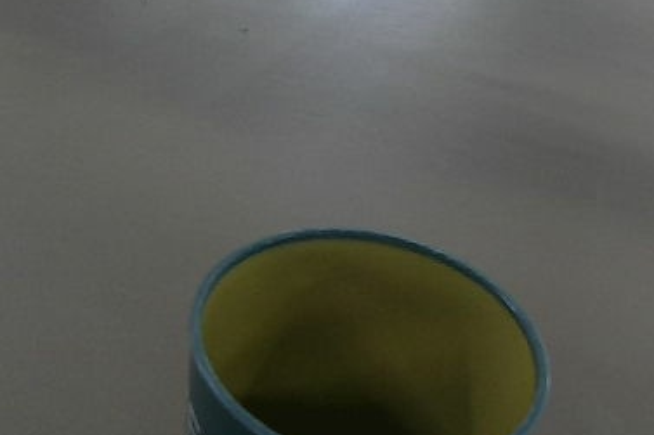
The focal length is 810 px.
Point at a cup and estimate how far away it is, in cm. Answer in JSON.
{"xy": [370, 382], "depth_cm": 23.0}
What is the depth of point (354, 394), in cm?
23.3
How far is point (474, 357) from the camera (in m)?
0.206
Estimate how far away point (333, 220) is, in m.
0.404
